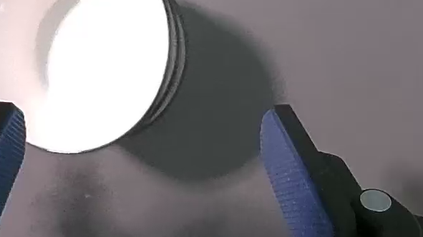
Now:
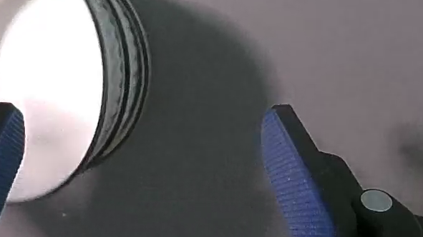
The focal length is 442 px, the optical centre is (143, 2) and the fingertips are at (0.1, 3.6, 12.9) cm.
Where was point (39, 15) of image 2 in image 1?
[93, 15]
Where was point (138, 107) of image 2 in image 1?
[163, 107]
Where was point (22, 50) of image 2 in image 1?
[71, 46]
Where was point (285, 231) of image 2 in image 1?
[285, 234]
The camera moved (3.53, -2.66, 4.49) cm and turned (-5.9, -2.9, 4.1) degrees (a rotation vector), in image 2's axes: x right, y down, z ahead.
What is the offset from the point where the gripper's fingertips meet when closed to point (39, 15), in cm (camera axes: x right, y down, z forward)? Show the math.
Match in image 1: (93, 15)
Lens distortion: small
With the camera's turn undone = (93, 15) rotated by (5.9, 2.9, -4.1) degrees = (115, -28)
Parallax in x = 115 - 39 = 76 px
Pixels from centre = 115 - 143 = -28 px
Depth = (focal length * move right - pixels from centre * move ahead) / parallax = (442 * 3.53 - (-28) * 4.49) / 76 = (1560.26 - (-125.72)) / 76 = 1685.98 / 76 = 22.2 cm
Right of the camera = (x - centre x) * depth / focal length = (39 - 143) * 22.2 / 442 = -5.2 cm
Down from the camera = (y - centre y) * depth / focal length = (15 - 2) * 22.2 / 442 = 0.7 cm
Offset = (right, down, depth) - fingertips = (-5.2, 0.7, 22.2) - (0.1, 3.6, 12.9) = (-5.3, -2.9, 9.3) cm
Is that point where the fingertips would close? no
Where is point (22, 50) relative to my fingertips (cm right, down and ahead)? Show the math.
Match in image 1: (71, 46)
Lens distortion: small
With the camera's turn undone = (71, 46) rotated by (5.9, 2.9, -4.1) degrees = (96, 4)
Parallax in x = 96 - 22 = 74 px
Pixels from centre = 96 - 143 = -47 px
Depth = (focal length * move right - pixels from centre * move ahead) / parallax = (442 * 3.53 - (-47) * 4.49) / 74 = (1560.26 - (-211.03)) / 74 = 1771.29 / 74 = 23.9 cm
Right of the camera ~ -6.7 cm
Down from the camera ~ 2.7 cm
Offset = (right, down, depth) - fingertips = (-6.7, 2.7, 23.9) - (0.1, 3.6, 12.9) = (-6.8, -0.9, 11.0) cm
Is that point where the fingertips would close? no
